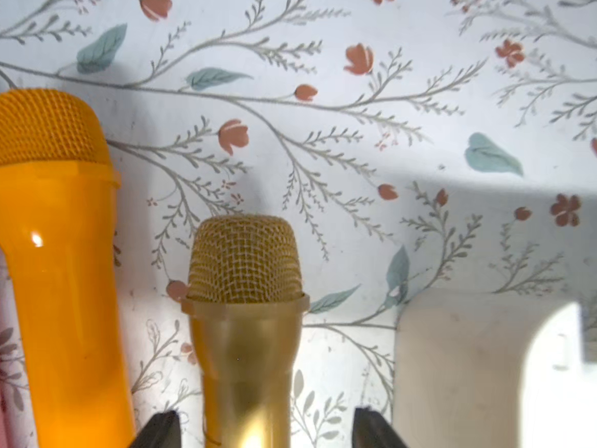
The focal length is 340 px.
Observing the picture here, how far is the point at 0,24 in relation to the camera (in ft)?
0.510

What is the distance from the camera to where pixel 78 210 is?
117 millimetres

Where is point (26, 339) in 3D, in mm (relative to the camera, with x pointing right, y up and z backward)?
(-99, -40, -114)

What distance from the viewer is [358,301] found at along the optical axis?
6.62 inches

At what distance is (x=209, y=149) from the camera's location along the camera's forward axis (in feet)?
0.542

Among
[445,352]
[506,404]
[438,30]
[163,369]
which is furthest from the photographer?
[438,30]

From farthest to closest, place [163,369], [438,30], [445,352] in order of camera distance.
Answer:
[438,30] → [163,369] → [445,352]

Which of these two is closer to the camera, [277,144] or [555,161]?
[277,144]

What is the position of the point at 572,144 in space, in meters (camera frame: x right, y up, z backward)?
(0.140, 0.038, -0.195)

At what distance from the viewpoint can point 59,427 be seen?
11.2 cm

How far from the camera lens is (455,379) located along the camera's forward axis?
0.122 meters

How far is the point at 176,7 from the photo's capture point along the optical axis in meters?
0.171

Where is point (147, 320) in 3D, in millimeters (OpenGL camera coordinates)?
(-70, -42, -151)

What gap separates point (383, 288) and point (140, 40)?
0.165 meters

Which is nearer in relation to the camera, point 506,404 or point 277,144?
point 506,404

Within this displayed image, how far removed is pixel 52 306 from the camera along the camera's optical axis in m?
0.113

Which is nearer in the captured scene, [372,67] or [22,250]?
[22,250]

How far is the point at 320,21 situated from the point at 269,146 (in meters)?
0.067

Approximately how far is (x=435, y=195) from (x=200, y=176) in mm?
116

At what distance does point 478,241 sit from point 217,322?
13.6 cm

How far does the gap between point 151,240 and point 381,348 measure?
0.391 ft

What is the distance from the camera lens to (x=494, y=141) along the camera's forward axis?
18.9 centimetres

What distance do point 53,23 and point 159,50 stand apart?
5.3cm
